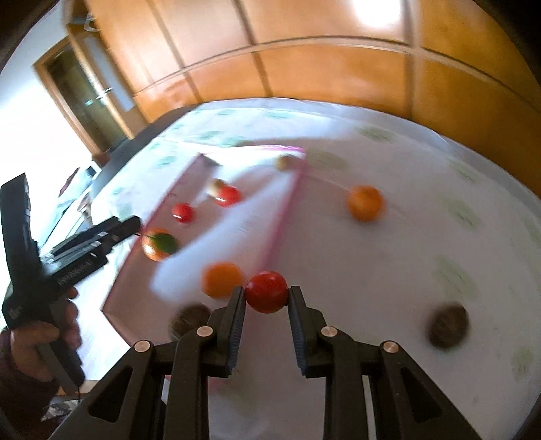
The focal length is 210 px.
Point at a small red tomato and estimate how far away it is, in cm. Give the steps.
Location: (266, 296)
Endpoints: (266, 271), (266, 313)
Span in pixels = 313 − 271 = 42 px
Physical span ≈ 2.5 cm
Distance from the camera = focal length × physical span ÷ span in pixels = 210 × 2.5 ÷ 42 = 12.5 cm
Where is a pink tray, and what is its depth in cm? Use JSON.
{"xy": [255, 220], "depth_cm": 24.1}
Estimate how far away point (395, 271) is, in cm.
17.1
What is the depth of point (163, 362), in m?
0.064
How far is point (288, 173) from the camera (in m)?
0.269
